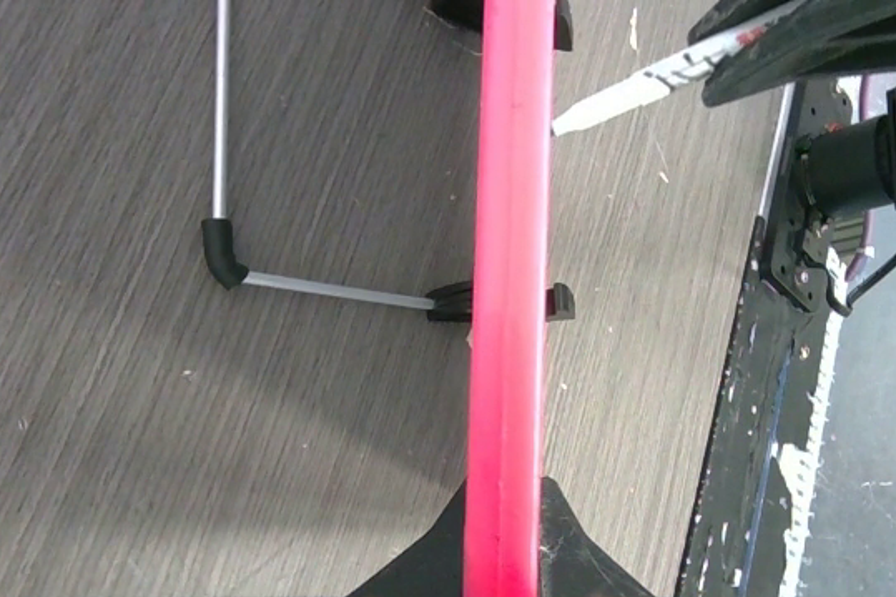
- gripper has to go right for the white marker near column 685, row 67?
A. Yes
B. No
- A
- How far in the gripper's pointing direction does the white marker near column 685, row 67 lie beyond the fingertips?
A. 14.2 cm
B. 7.9 cm
- A
